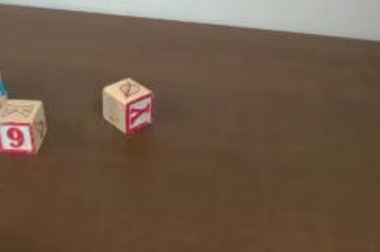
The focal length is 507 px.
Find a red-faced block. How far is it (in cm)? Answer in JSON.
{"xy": [127, 104], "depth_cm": 40.6}
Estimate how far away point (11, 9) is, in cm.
64.0
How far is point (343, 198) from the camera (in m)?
0.370
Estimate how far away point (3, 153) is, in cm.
39.0
